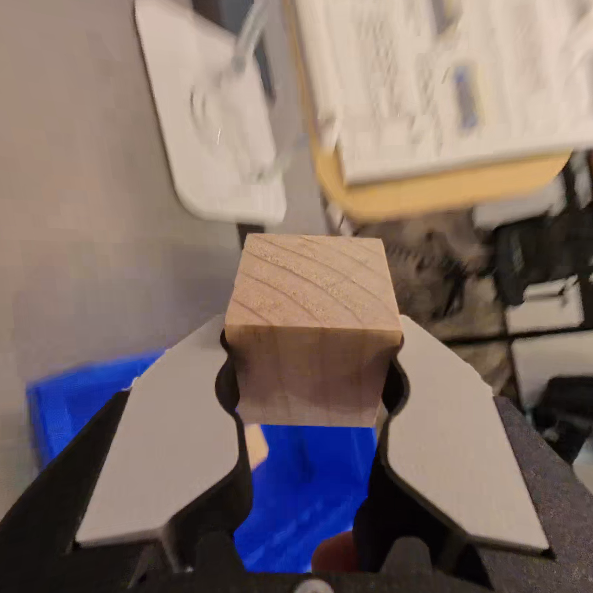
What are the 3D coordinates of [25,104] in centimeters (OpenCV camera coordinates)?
(-21.2, -14.6, 32.7)

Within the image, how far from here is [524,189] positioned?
34.2 centimetres

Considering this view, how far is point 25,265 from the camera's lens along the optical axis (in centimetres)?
29.4

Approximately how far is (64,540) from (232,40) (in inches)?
23.51

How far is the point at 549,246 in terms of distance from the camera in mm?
2452

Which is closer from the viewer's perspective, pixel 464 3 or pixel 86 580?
pixel 86 580

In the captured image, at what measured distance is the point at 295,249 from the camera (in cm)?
13.3

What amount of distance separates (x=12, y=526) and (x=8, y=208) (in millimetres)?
308

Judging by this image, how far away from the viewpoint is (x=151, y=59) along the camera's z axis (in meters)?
0.423

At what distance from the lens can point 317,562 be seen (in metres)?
0.114

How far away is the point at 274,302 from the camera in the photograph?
11.0cm

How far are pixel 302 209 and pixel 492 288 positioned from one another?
158.44 inches

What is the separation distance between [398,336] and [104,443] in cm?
7.8

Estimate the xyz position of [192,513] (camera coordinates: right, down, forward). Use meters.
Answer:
(-0.018, 0.038, 0.060)

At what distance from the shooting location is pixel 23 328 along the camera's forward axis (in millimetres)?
282

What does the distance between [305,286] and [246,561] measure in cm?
31.4

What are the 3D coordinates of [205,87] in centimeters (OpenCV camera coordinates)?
(-10.0, -23.1, 46.4)

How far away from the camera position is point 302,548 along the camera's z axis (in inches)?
12.49

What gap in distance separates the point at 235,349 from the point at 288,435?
1.228 feet
